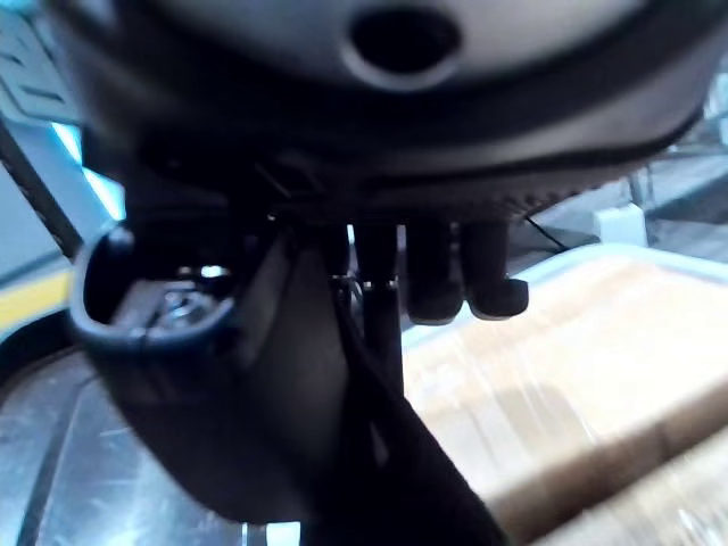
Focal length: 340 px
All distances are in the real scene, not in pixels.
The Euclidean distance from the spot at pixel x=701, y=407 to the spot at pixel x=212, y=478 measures 20.8 centimeters.
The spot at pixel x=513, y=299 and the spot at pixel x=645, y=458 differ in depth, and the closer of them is the spot at pixel x=513, y=299.
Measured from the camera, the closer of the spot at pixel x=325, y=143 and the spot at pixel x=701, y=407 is the spot at pixel x=325, y=143.
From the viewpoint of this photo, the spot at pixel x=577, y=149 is 5.3 centimeters away.
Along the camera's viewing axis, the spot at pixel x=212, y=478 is 6.4 centimeters out.
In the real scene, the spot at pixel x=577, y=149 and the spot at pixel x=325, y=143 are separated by 3.9 centimeters, point to point.
